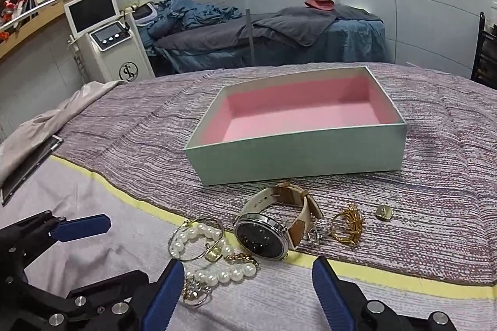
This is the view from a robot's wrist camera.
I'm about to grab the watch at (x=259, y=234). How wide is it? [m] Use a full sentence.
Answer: Measured across, the watch at (x=259, y=234) comes to 0.062 m.
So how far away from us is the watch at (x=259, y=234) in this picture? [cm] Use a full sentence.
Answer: Relative to the camera, the watch at (x=259, y=234) sits at a depth of 15.5 cm.
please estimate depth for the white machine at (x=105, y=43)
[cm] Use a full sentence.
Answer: The white machine at (x=105, y=43) appears at a camera distance of 100.5 cm.
